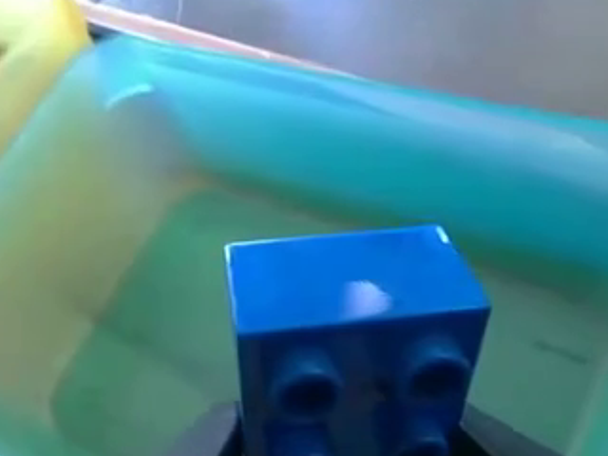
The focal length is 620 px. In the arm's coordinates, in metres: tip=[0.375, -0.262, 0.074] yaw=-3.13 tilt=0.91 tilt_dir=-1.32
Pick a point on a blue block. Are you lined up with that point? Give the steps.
Blue block: at (356, 413)
Where the gripper would land if lowered straight down: (341, 423)
Error right in the image ≈ 0.007 m
Error up in the image ≈ -0.007 m
Image right, in the arm's axes = (cos(yaw), sin(yaw)) = (cos(-3.13), sin(-3.13)) = (-1.000, -0.012)
Image up, in the arm's axes = (-sin(yaw), cos(yaw)) = (0.012, -1.000)
Move = error right × image right + error up × image up = 0.007 × (-1.000, -0.012) + (-0.007) × (0.012, -1.000) = (-0.007, 0.007) m
Goal = tip + move = (0.375, -0.262) + (-0.007, 0.007) = (0.368, -0.255) m
Distance to move = √((-0.007)² + 0.007²) = 0.010 m
Lined up (within 0.02 m)? 0.010 < 0.02, so yes
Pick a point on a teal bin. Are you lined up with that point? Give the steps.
Teal bin: at (137, 318)
Where the gripper would land if lowered straight down: (341, 423)
Error right in the image ≈ -0.092 m
Error up in the image ≈ 0.077 m
Image right, in the arm's axes = (cos(yaw), sin(yaw)) = (cos(-3.13), sin(-3.13)) = (-1.000, -0.012)
Image up, in the arm's axes = (-sin(yaw), cos(yaw)) = (0.012, -1.000)
Move = error right × image right + error up × image up = -0.092 × (-1.000, -0.012) + 0.077 × (0.012, -1.000) = (0.093, -0.076) m
Goal = tip + move = (0.375, -0.262) + (0.093, -0.076) = (0.468, -0.338) m
Distance to move = √(0.093² + (-0.076)²) = 0.120 m
Lined up (within 0.02 m)? 0.120 ≥ 0.02, so no
